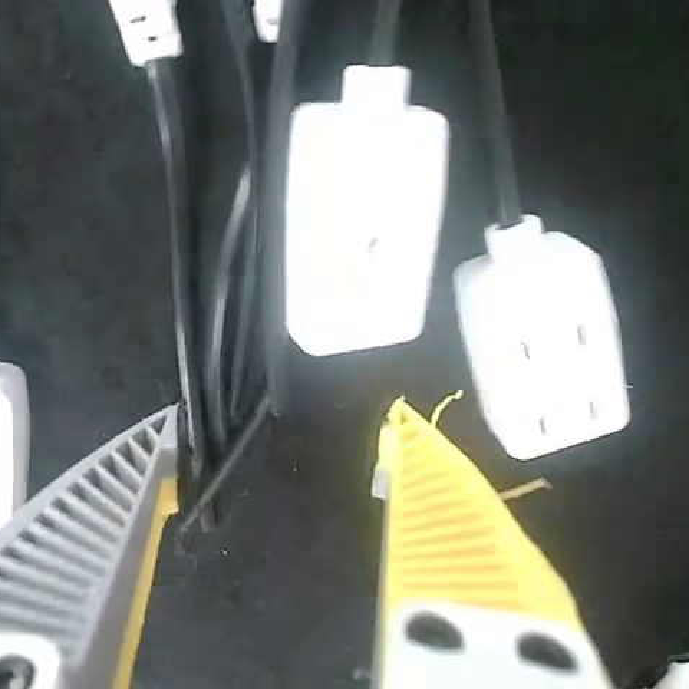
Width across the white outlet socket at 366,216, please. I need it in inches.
1.2 in

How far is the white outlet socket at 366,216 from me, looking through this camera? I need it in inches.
5.0 in

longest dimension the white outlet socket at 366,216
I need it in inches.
2.2 in

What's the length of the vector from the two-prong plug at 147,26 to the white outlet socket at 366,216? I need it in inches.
2.2 in

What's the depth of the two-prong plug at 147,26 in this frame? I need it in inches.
4.9 in

